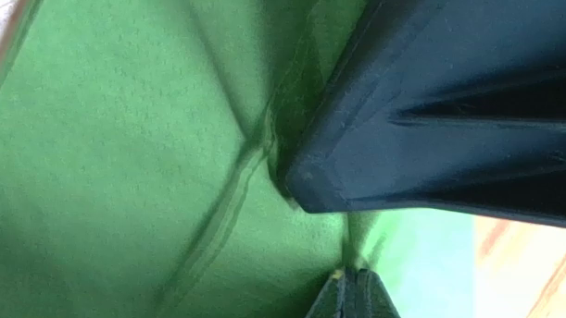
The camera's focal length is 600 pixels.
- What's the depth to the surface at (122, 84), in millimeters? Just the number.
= 104
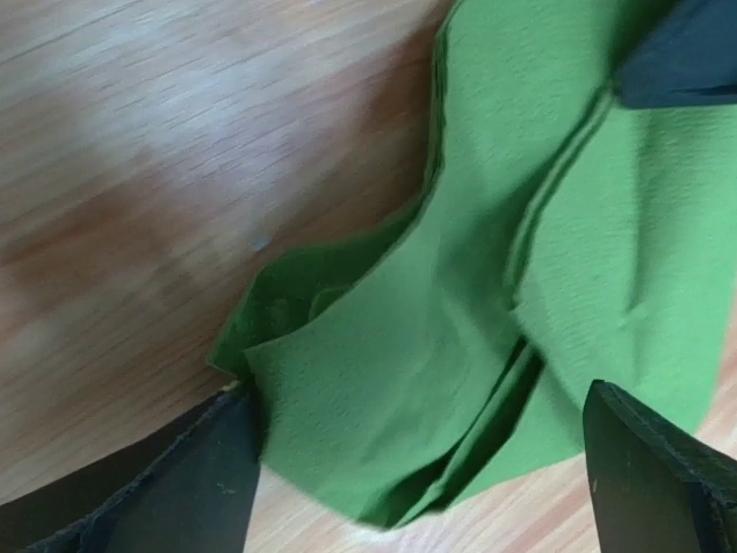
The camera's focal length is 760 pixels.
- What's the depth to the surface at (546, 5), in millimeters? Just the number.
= 162
